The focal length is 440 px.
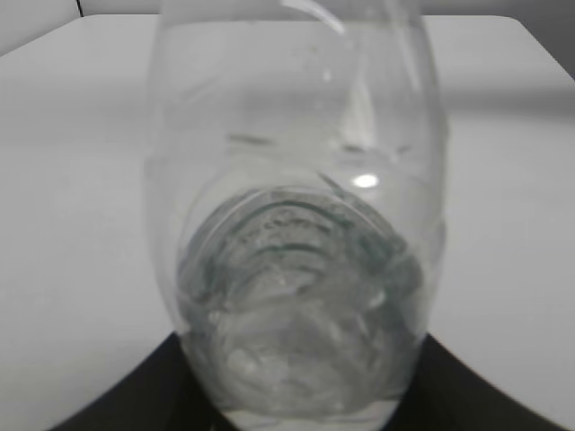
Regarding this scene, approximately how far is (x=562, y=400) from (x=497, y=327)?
1.28 inches

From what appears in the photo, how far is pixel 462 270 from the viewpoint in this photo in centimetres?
20.1

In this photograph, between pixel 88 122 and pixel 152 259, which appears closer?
pixel 152 259

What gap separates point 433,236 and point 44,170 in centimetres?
24.0

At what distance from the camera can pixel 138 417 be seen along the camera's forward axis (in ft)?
0.227

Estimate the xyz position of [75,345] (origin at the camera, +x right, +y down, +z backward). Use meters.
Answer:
(-0.083, 0.057, -0.176)

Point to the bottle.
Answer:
[296,224]

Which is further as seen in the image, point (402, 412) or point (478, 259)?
point (478, 259)

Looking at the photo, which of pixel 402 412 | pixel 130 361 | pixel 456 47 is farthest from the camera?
pixel 456 47

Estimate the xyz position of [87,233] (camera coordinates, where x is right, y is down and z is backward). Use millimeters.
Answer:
(-105, 17, -233)

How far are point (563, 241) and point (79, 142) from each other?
0.304 m

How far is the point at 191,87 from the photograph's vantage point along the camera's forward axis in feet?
1.323

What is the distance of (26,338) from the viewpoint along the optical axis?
0.588 feet

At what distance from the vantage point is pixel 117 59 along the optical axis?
45.9 cm

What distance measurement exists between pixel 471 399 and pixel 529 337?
11.8 centimetres

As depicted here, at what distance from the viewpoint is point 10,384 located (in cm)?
16.3

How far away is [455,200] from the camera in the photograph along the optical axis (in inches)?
9.57

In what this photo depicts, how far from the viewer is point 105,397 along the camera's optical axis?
0.248ft
